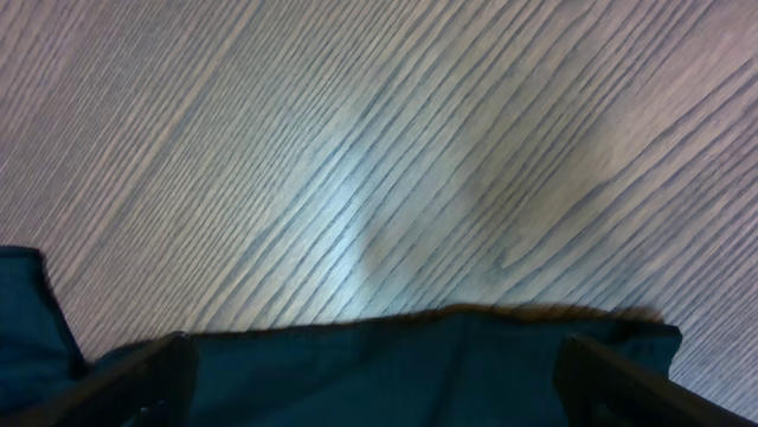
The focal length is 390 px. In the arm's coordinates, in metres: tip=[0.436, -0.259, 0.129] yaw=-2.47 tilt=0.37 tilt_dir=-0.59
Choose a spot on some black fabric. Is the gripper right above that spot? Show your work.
Black fabric: at (451, 369)
Going straight down, the gripper lands at: (403, 254)
Offset right in the image ≈ 0.030 m
Offset up in the image ≈ -0.068 m
Image right, in the arm's axes = (cos(yaw), sin(yaw)) = (cos(-2.47), sin(-2.47)) = (-0.783, -0.622)
Image up, in the arm's axes = (-sin(yaw), cos(yaw)) = (0.622, -0.783)
Move = offset right × image right + offset up × image up = 0.030 × (-0.783, -0.622) + (-0.068) × (0.622, -0.783) = (-0.066, 0.035) m
New position = tip + move = (0.436, -0.259) + (-0.066, 0.035) = (0.370, -0.224) m
Distance to move = √((-0.066)² + 0.035²) = 0.075 m
Lined up (within 0.02 m)? 0.075 ≥ 0.02, so no
